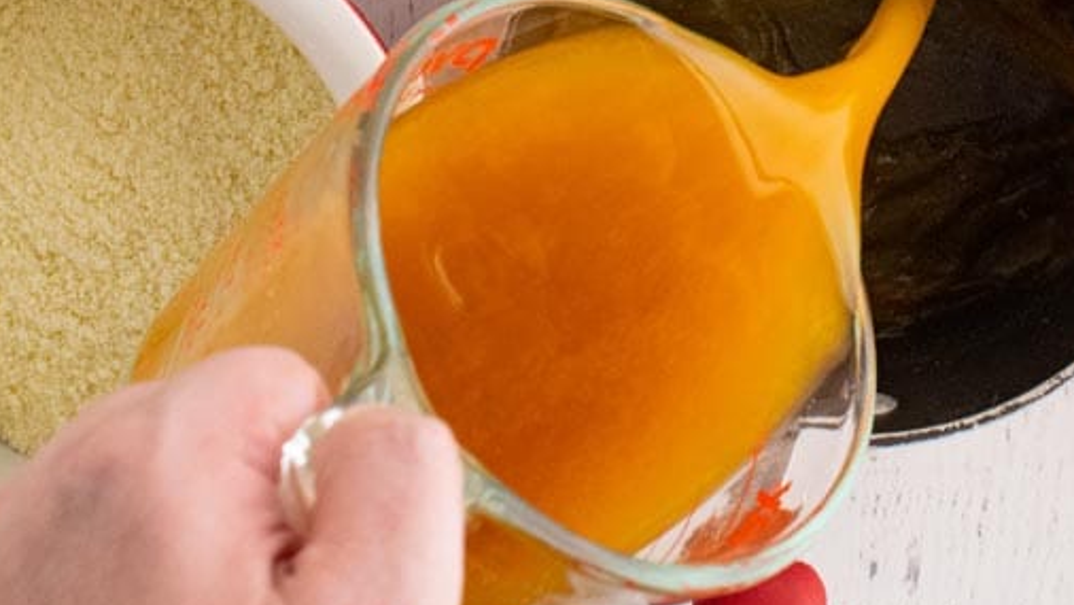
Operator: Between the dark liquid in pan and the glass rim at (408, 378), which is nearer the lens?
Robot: the glass rim
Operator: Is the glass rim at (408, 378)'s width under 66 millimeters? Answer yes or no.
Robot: no
